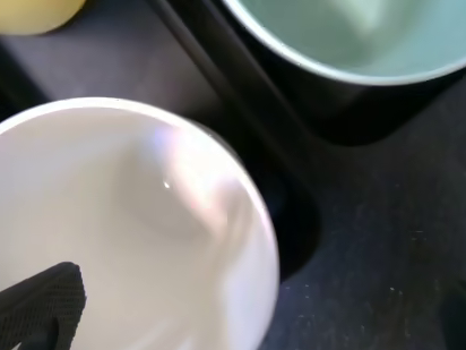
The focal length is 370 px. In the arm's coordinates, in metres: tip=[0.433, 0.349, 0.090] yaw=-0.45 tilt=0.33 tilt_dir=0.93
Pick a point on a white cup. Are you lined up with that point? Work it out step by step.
White cup: at (144, 221)
Where the gripper would land: (254, 200)
Error right in the image: about -0.047 m
Error up in the image: about -0.005 m
Image right, in the arm's axes = (cos(yaw), sin(yaw)) = (cos(-0.45), sin(-0.45)) = (0.900, -0.435)
Image up, in the arm's axes = (-sin(yaw), cos(yaw)) = (0.435, 0.900)
Move = error right * image right + error up * image up = -0.047 * (0.900, -0.435) + (-0.005) * (0.435, 0.900) = (-0.044, 0.016) m
Target = tip + move = (0.433, 0.349) + (-0.044, 0.016) = (0.389, 0.365) m
Length of the move = sqrt((-0.044)^2 + 0.016^2) = 0.047 m
Lined up (within 0.02 m)? 0.047 >= 0.02, so no
